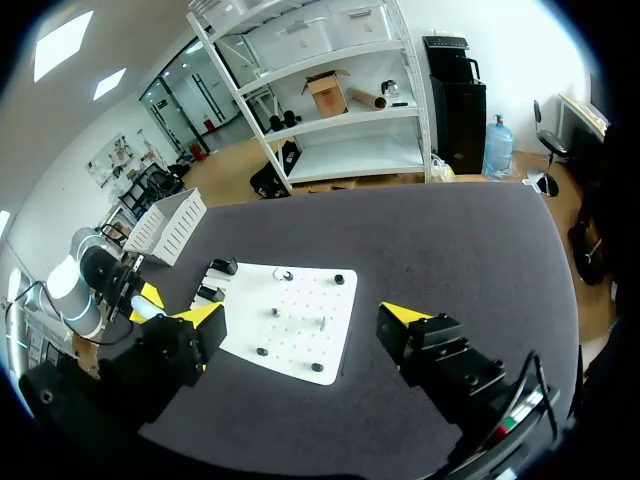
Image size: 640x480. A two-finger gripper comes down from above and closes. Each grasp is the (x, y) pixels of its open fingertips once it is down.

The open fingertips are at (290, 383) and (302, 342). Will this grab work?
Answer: No

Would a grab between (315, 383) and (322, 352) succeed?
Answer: Yes

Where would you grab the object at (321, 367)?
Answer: [[315, 379], [320, 355]]

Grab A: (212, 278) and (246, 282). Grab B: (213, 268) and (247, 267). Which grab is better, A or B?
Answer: B

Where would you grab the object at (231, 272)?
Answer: [[217, 281], [227, 256]]

